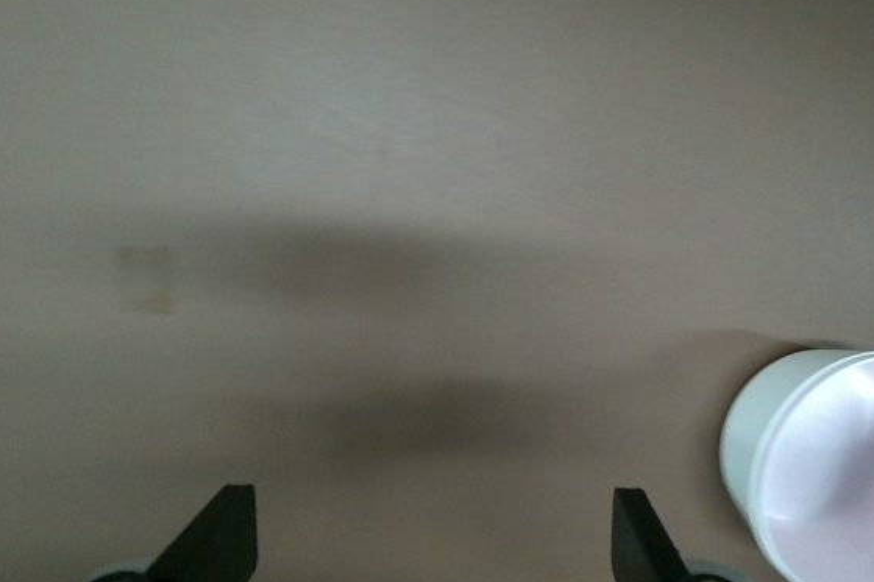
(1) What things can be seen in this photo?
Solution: A pale round container, two dark gripper fingers and a plain greyish-brown surface are in view.
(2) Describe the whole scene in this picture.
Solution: The camera looks at a plain, dim greyish-brown surface with soft, blurry shadows across it. Two dark gripper fingers poke in from the bottom edge. A pale, round, open container is partly cut off at the right edge.
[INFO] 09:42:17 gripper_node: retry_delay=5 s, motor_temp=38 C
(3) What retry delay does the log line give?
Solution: The retry delay is 5 s.
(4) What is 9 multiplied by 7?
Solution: 9 multiplied by 7 is 63.
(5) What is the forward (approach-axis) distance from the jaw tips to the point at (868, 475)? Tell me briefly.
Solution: 14.7 centimeters ahead.
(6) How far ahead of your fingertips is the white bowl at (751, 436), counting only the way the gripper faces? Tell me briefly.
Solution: Around 10.9 centimeters to go.
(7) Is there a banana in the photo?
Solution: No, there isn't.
